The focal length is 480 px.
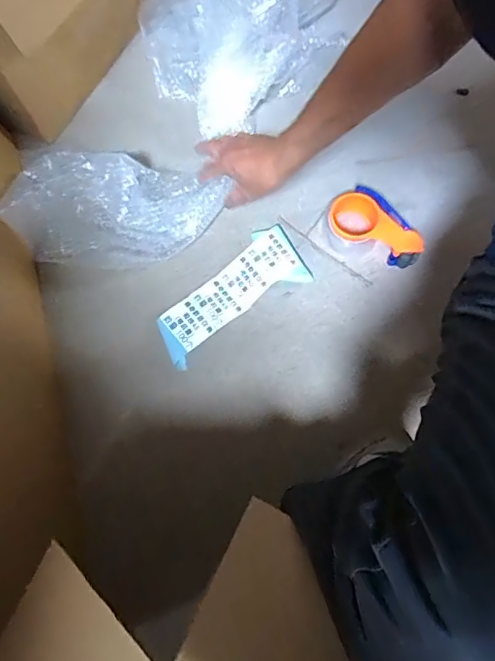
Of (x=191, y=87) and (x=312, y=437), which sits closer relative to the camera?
(x=312, y=437)

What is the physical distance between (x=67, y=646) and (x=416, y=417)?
50.5cm

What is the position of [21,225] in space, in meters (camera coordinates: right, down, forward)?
(-0.372, -0.173, 0.790)

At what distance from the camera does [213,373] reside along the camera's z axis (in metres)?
0.779

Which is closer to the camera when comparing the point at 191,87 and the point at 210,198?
the point at 210,198

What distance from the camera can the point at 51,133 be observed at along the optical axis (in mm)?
923

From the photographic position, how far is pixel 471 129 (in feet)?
2.886

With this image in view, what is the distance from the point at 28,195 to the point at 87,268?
0.492 feet

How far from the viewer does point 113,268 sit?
0.835m

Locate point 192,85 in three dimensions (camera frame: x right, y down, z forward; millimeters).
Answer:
(-104, -460, 903)

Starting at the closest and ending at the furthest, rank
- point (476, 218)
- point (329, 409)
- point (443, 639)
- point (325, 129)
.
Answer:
1. point (443, 639)
2. point (325, 129)
3. point (329, 409)
4. point (476, 218)

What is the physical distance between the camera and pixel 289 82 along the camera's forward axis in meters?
0.899

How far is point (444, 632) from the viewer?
0.311 metres

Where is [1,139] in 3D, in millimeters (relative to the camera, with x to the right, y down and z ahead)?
(-434, -336, 845)

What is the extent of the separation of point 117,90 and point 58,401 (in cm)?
60.8

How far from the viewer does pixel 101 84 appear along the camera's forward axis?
934 millimetres

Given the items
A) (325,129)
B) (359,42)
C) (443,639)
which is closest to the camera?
(443,639)

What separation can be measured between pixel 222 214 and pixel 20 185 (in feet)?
1.111

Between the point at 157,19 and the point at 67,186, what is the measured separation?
0.407 meters

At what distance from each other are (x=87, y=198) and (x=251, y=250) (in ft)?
0.921

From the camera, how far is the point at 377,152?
874 mm

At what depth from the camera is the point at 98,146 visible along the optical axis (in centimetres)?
90.4

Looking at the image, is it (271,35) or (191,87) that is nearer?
(271,35)
